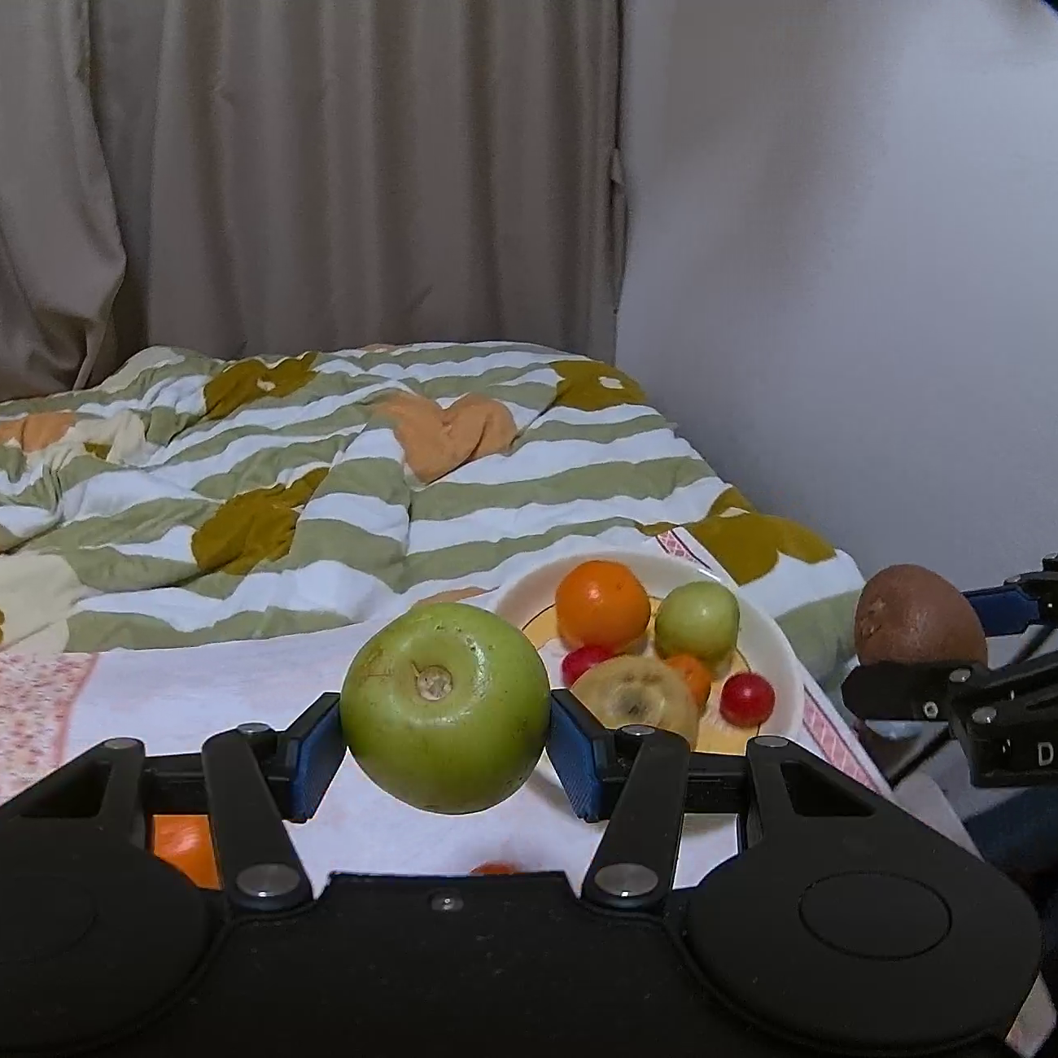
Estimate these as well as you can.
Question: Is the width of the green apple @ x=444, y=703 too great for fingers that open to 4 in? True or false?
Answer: False

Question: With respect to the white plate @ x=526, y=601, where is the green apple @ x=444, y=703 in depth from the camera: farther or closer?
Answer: Closer

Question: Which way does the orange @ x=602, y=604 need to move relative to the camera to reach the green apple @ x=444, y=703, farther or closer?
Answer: Closer

